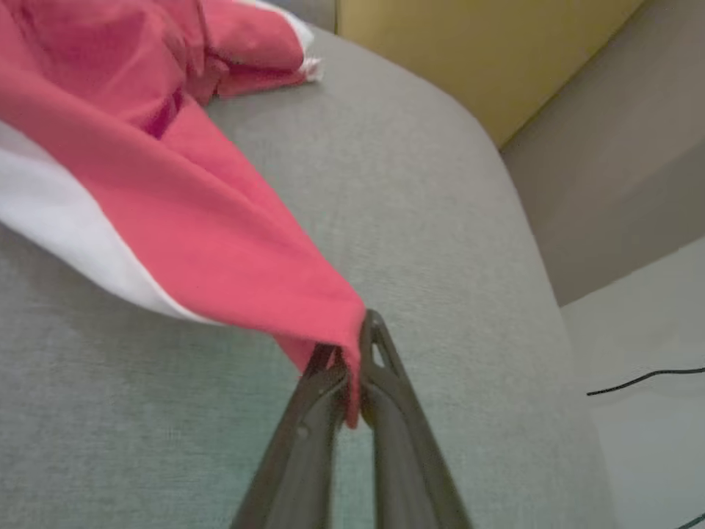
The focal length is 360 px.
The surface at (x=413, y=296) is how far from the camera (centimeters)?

22.1cm

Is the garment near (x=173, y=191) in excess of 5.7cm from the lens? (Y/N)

Y

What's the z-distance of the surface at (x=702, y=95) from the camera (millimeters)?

401mm

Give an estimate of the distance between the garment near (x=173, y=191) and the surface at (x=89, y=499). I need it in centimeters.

11.1cm

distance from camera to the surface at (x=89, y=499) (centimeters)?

11.4cm

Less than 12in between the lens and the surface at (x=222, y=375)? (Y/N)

Y

